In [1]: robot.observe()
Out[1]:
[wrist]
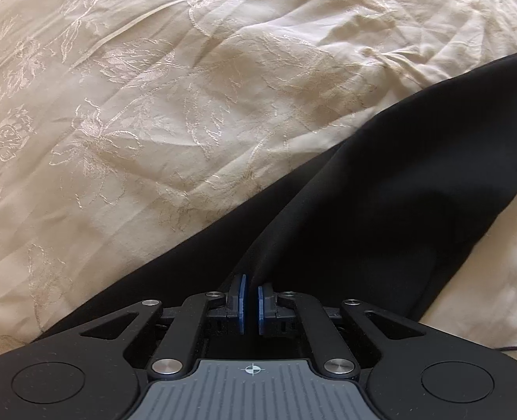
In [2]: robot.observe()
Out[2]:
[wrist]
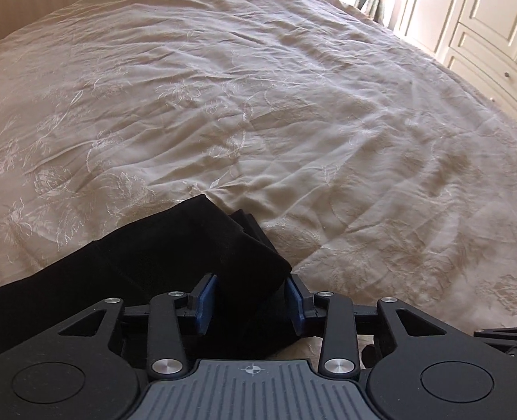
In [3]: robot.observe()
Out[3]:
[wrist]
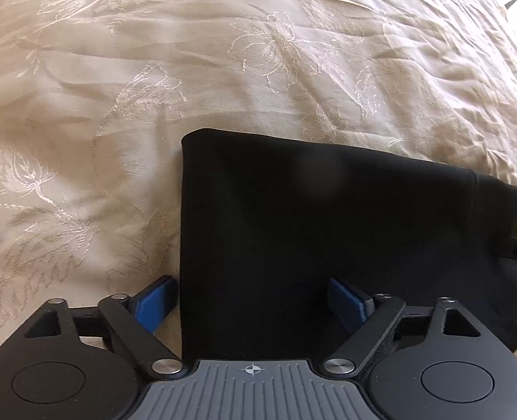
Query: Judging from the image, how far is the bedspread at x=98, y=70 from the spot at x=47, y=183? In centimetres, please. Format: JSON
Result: {"result_cm": 8.0}
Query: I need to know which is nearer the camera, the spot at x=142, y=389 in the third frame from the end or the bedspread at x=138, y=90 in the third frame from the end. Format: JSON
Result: {"result": "spot at x=142, y=389 in the third frame from the end"}
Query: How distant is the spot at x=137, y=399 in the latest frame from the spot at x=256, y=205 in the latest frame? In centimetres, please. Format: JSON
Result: {"result_cm": 10.6}
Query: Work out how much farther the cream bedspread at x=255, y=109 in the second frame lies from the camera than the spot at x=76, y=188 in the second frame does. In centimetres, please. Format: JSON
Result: {"result_cm": 8.6}
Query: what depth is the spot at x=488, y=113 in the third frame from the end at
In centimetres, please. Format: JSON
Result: {"result_cm": 17.3}
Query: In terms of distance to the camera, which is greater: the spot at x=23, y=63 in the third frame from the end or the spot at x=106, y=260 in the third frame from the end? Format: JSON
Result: {"result": "spot at x=23, y=63 in the third frame from the end"}
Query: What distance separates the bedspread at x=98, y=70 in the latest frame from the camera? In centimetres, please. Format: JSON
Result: {"result_cm": 15.1}
